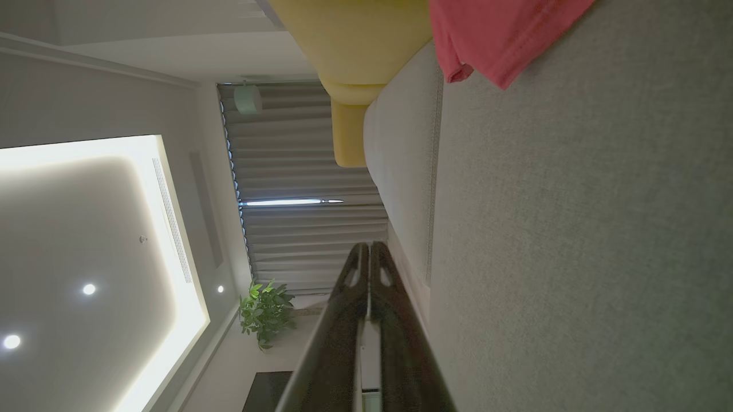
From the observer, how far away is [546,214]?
16.3 centimetres

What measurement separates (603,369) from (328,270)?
13.750 ft

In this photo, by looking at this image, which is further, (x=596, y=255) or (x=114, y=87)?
(x=114, y=87)

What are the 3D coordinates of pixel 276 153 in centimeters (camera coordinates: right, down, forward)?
(-115.0, -96.4, 358.9)

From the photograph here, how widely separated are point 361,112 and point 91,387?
3.111m

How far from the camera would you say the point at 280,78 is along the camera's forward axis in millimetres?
3084

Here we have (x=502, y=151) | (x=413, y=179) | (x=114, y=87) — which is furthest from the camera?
(x=114, y=87)

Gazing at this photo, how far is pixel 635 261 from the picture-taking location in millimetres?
113

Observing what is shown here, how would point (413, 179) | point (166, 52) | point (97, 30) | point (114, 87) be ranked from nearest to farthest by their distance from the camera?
point (413, 179)
point (97, 30)
point (166, 52)
point (114, 87)

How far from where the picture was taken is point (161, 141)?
2683 mm

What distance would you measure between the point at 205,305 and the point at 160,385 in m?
1.026

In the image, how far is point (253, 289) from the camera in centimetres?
356.4

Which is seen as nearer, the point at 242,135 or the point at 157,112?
the point at 157,112

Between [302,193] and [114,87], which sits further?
[302,193]

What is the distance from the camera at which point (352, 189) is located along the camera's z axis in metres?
3.807

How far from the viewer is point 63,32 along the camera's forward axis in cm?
145.5

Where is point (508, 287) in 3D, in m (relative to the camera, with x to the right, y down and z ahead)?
(0.101, 0.042, 0.201)

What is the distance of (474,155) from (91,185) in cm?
289.8

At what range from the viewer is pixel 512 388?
0.652 feet

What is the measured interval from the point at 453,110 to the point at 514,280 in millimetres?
204

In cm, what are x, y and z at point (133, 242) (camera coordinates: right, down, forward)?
(-213.9, 13.3, 252.9)

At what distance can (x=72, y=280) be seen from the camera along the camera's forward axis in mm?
1934

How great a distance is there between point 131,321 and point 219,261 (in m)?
1.410
